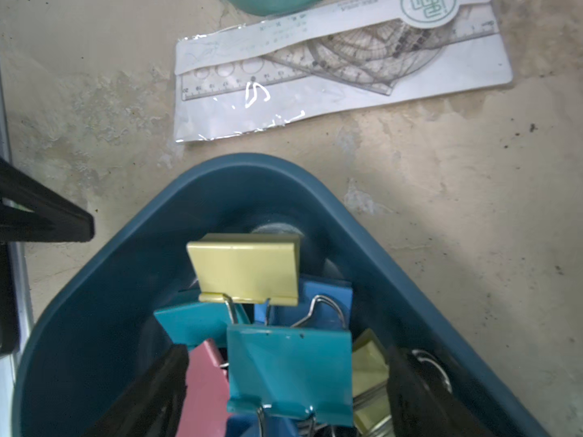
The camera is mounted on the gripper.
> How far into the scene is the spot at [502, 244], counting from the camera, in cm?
14.9
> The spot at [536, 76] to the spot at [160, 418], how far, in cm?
23.4
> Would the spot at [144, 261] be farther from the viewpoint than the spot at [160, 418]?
Yes.
